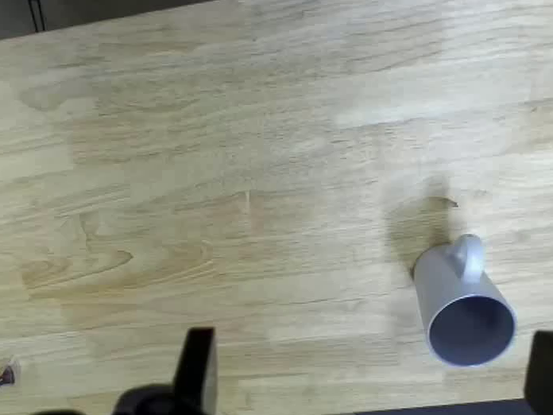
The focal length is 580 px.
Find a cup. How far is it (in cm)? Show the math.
Pixel: (466, 312)
Edges: (437, 246), (484, 363)
Apparent size = √((484 - 437)² + (363 - 246)²) = 126 px
Actual size ≈ 13.5 cm
Depth = focal length × actual size / apparent size = 580 × 13.5 / 126 = 62.1 cm
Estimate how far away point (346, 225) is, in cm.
65.1
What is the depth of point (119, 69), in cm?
58.6
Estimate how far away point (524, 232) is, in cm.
64.2
